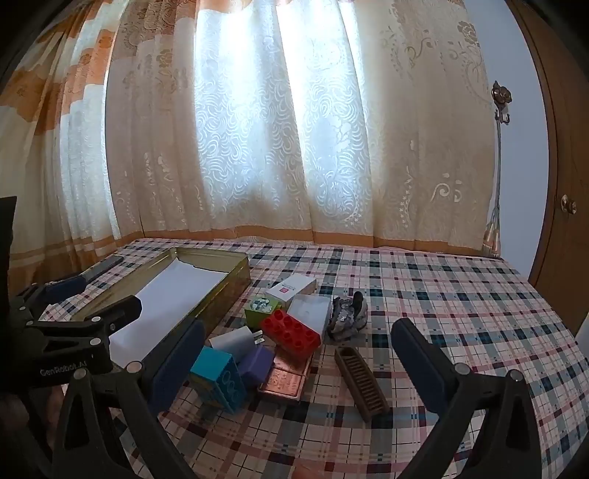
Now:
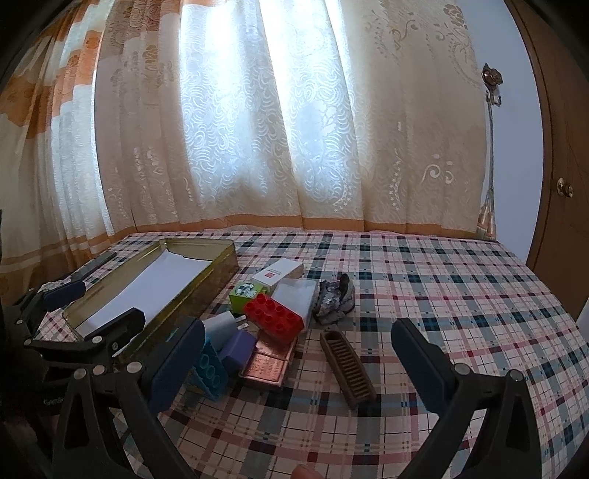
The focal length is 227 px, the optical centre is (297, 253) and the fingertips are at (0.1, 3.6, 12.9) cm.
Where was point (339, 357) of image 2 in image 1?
[354, 373]
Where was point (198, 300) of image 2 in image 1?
[213, 313]
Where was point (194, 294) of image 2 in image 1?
[209, 307]
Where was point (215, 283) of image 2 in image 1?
[229, 296]
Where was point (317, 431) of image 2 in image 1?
[333, 442]
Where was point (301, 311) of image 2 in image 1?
[317, 328]
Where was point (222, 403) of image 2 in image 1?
[240, 416]
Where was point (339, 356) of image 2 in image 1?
[353, 372]
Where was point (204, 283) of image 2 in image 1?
[219, 297]
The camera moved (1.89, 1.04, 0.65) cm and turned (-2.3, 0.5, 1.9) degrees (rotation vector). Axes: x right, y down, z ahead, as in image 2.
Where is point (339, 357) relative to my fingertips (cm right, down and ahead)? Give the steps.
In image 1: (354, 373)
Lens distortion: too large to triangulate
Depth by eye ≈ 20.2 cm
Right of the camera ≈ 4.2 cm
Down from the camera ≈ 10.1 cm
Offset = (right, down, depth) - fingertips = (4.2, 10.1, 20.2) - (0.1, 3.6, 12.9) = (4.1, 6.5, 7.3) cm
If I closed now, would that point be between the fingertips? no
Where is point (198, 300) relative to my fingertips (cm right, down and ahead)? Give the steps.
In image 1: (213, 313)
Lens distortion: too large to triangulate
Depth by eye ≈ 28.3 cm
Right of the camera ≈ -13.3 cm
Down from the camera ≈ 6.3 cm
Offset = (right, down, depth) - fingertips = (-13.3, 6.3, 28.3) - (0.1, 3.6, 12.9) = (-13.4, 2.7, 15.4) cm
If I closed now, would that point be between the fingertips? no
